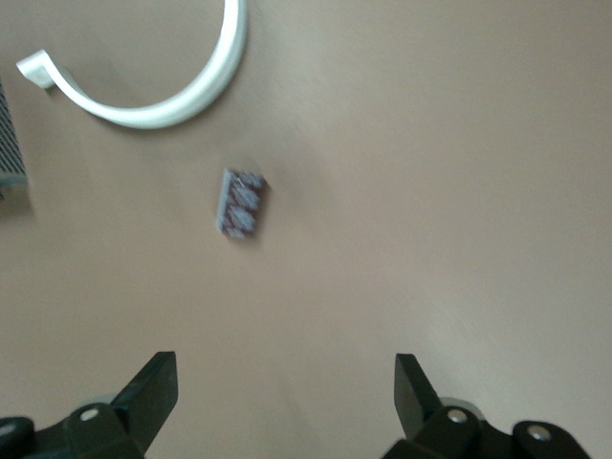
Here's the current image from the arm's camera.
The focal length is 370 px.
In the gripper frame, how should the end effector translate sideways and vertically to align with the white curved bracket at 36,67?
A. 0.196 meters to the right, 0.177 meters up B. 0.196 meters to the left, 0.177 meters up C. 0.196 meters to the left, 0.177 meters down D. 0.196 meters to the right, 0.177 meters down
B. 0.196 meters to the left, 0.177 meters up
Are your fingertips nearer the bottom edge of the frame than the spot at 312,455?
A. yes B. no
B. no
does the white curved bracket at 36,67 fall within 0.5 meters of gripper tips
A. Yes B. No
A. Yes
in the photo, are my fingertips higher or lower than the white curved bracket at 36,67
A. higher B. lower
B. lower
